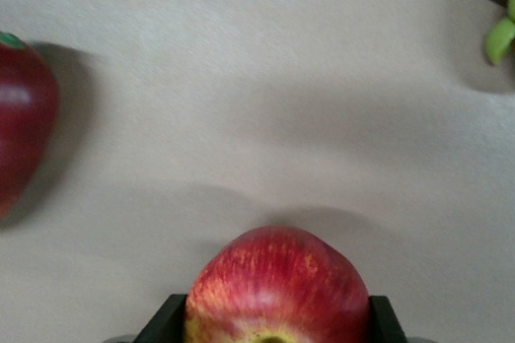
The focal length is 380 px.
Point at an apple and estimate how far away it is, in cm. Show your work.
Pixel: (275, 341)
Edges: (184, 318), (368, 318)
Size in pixels = 368 - 184 = 184 px
Physical size ≈ 6.6 cm
Distance = focal length · physical size / size in pixels = 380 · 6.6 / 184 = 13.6 cm
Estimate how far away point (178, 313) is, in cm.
14.4
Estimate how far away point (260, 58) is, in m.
0.188
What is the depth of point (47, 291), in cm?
22.0
